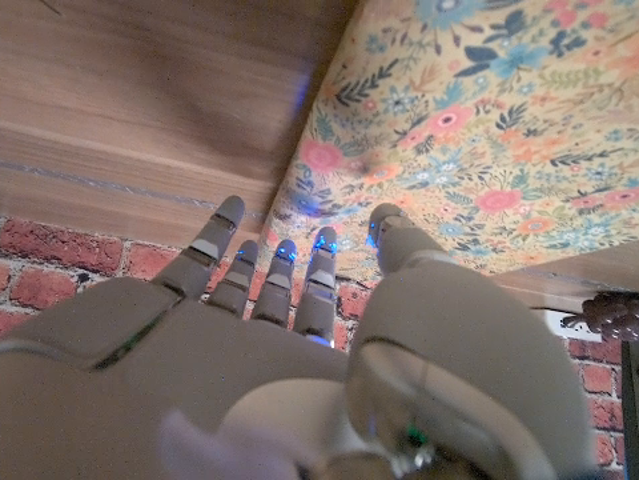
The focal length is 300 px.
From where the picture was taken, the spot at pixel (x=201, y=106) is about 16 cm away.
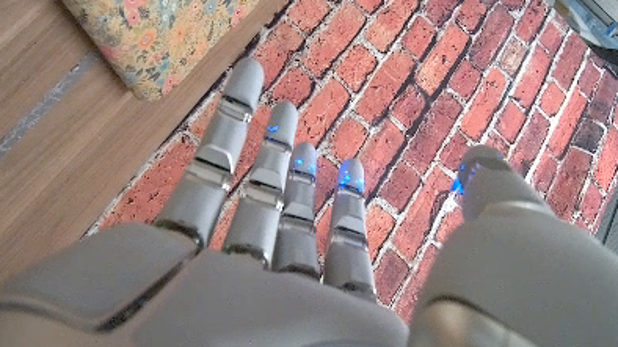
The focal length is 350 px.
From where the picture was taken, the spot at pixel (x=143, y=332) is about 6 cm away.
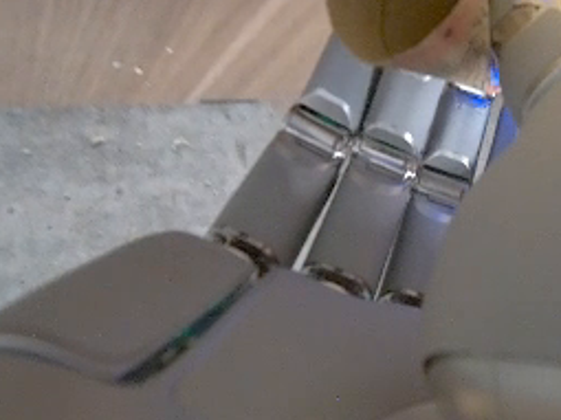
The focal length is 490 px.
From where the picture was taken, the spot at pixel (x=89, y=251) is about 38 cm away.
